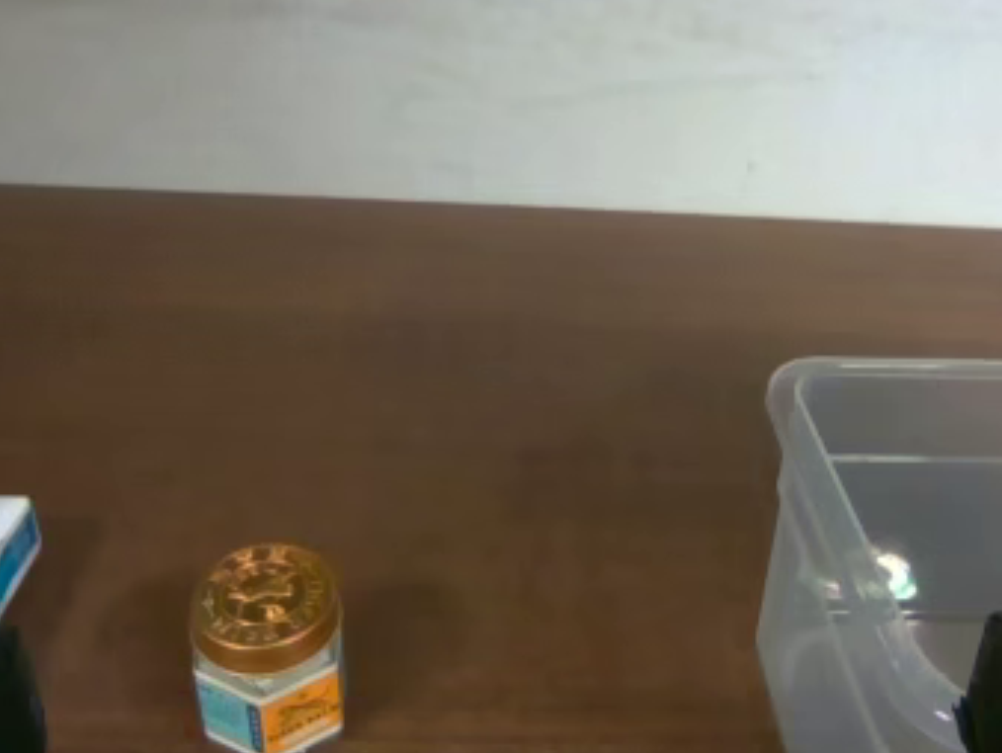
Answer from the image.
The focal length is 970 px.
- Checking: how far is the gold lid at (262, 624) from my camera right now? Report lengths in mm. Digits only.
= 254
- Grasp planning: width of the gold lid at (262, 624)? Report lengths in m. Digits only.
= 0.040
